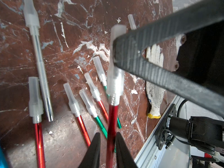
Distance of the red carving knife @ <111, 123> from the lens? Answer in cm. Depth: 7.4 centimetres.
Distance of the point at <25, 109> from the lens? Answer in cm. Depth: 10.1 centimetres.
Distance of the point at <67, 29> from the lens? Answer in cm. Depth: 13.1 centimetres.
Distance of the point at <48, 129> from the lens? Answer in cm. Depth: 11.6 centimetres.
